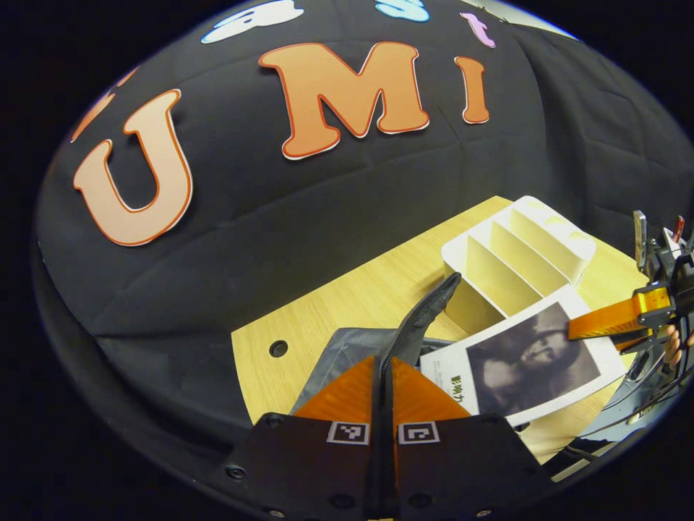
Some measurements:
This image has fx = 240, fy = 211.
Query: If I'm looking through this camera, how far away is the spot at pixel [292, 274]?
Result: 61.4cm
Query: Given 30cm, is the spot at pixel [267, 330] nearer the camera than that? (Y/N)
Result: N
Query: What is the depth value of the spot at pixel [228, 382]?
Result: 58.6cm
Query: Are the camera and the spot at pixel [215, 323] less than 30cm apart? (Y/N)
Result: N
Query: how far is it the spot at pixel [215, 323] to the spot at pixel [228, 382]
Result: 23.9cm
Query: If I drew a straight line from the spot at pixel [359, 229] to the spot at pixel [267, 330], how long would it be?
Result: 42.0cm
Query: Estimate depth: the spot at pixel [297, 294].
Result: 66.3cm
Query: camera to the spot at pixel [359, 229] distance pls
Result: 62.6cm
